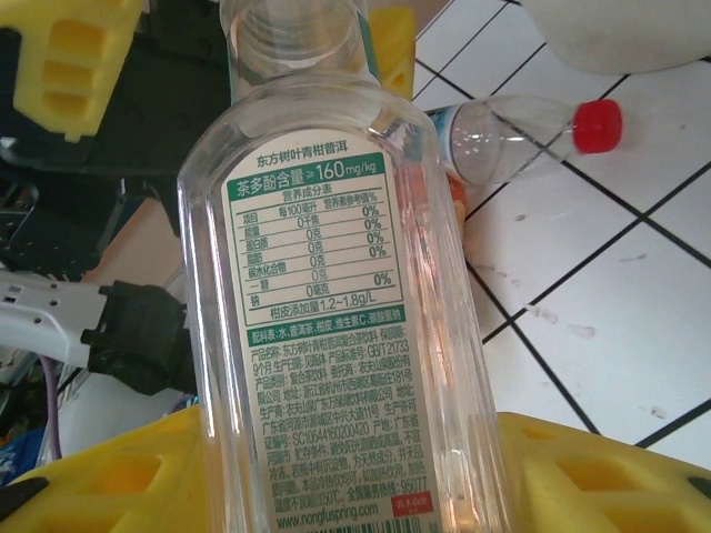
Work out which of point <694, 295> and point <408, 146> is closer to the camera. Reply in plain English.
Point <408, 146>.

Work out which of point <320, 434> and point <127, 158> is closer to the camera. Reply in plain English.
Point <320, 434>.

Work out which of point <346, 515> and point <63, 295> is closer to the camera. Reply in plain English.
Point <346, 515>.

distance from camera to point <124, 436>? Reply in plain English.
It's 3.0 in away.

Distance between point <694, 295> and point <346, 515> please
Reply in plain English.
Somewhere around 9.4 in.

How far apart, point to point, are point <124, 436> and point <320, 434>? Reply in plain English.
Just about 1.4 in.

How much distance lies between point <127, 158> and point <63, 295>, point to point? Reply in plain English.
11.2 in

